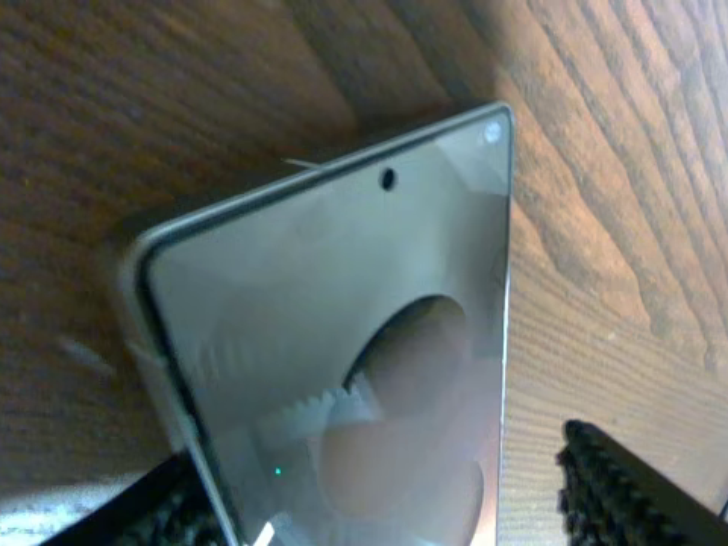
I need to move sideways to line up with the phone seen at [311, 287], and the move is 1.6 centimeters left.
